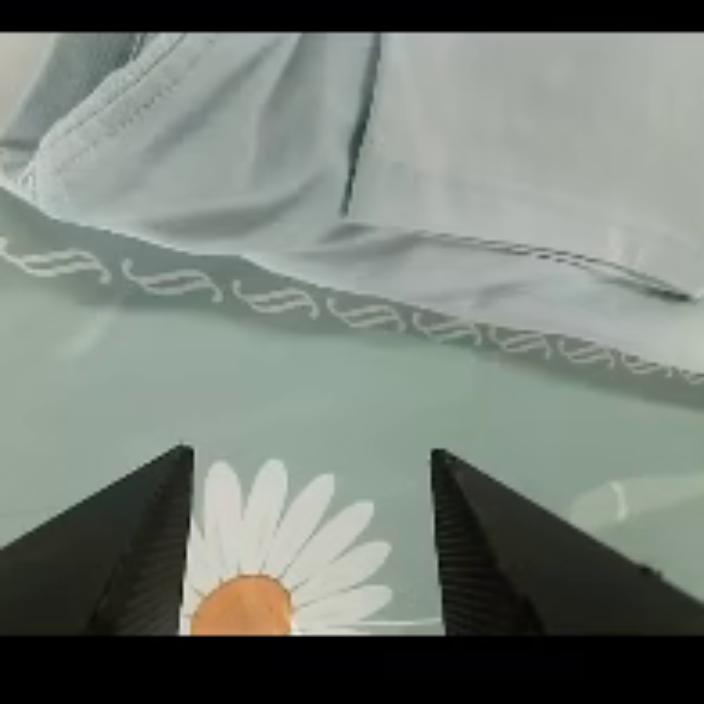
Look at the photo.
[INFO] more distant: the spot at x=181, y=202 or the spot at x=641, y=314: The spot at x=641, y=314
[INFO] the spot at x=285, y=116 distance from viewpoint: 26.6 cm
[INFO] nearer item, the spot at x=396, y=271 vs the spot at x=612, y=404: The spot at x=396, y=271
[INFO] depth at the spot at x=497, y=454: 33.8 cm
[INFO] 3D distance between the spot at x=396, y=271 and the spot at x=181, y=202: 8.0 cm
[INFO] camera-to-spot at x=612, y=131 distance: 32.9 cm
[INFO] d(the spot at x=641, y=314, the spot at x=497, y=454): 8.6 cm
